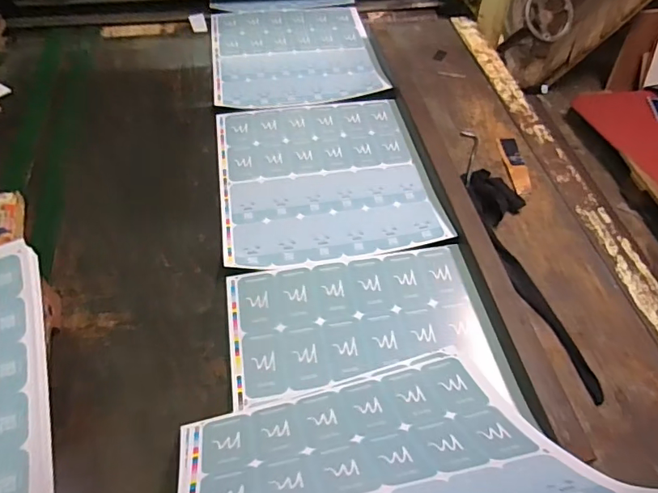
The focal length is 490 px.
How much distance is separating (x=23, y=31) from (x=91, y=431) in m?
1.021

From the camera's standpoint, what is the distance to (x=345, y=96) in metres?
1.023

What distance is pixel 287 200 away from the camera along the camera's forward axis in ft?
2.754

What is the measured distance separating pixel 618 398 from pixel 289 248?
19.72 inches

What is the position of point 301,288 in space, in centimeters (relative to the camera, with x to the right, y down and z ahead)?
(-3.9, 6.1, 72.4)

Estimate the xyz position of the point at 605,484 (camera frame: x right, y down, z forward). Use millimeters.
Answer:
(230, 198, 398)

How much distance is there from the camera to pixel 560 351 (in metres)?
0.659

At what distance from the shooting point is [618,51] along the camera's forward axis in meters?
2.274

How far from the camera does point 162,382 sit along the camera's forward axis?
2.084 ft

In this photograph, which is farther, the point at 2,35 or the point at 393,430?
the point at 2,35

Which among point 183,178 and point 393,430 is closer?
point 393,430

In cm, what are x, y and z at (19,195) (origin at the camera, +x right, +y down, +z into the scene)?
(-40.2, -6.7, 66.6)

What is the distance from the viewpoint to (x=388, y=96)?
101.1cm

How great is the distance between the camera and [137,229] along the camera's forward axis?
0.790m

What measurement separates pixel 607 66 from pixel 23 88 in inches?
95.65

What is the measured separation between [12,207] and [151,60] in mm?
559

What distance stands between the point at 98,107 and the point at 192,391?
0.610 metres

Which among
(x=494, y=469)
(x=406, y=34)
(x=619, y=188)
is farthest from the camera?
(x=619, y=188)

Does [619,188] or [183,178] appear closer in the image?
[183,178]

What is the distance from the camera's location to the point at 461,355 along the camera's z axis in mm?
653

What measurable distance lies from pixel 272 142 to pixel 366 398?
523 millimetres

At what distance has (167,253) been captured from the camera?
76.6 centimetres

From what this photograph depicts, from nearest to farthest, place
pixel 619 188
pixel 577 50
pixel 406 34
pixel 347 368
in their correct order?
pixel 347 368 → pixel 406 34 → pixel 619 188 → pixel 577 50
